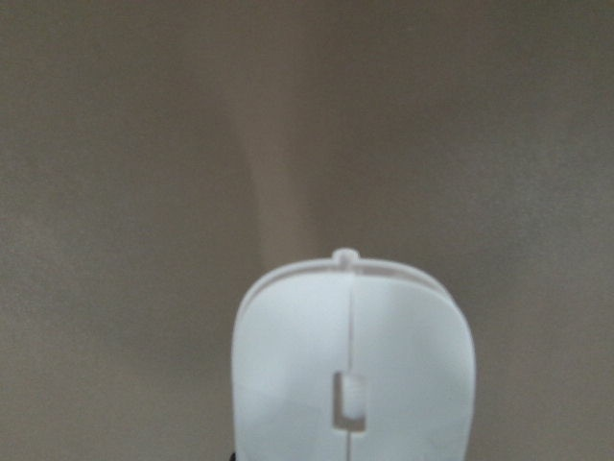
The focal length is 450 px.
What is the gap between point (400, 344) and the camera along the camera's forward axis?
4.44 inches

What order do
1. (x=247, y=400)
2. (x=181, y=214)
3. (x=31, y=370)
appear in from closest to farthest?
(x=247, y=400), (x=181, y=214), (x=31, y=370)

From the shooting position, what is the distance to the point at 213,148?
0.150 m

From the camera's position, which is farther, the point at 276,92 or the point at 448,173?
the point at 448,173

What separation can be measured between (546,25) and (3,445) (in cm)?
28.0

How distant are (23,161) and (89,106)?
0.098 feet

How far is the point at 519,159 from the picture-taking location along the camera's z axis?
16.5 centimetres

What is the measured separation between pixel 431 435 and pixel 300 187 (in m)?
0.090

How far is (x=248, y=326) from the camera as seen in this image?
0.390ft

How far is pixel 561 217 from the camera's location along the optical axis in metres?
0.180

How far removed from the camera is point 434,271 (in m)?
0.186

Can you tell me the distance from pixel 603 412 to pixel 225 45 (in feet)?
0.793

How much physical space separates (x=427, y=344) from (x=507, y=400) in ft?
0.420

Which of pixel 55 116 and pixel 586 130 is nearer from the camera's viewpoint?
pixel 55 116

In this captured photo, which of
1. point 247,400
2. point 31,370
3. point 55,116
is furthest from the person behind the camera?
point 31,370

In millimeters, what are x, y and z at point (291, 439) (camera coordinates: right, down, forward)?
(-4, 53, 115)

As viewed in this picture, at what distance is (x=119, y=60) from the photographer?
13.4 cm

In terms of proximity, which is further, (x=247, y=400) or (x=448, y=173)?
(x=448, y=173)

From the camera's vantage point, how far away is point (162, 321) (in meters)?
0.182

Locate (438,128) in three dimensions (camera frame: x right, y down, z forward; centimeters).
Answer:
(4.6, -3.6, 15.6)

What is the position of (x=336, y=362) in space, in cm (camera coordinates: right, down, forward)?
(0.7, 3.2, 11.0)

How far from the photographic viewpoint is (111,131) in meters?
0.144

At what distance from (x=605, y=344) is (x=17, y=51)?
0.261 m
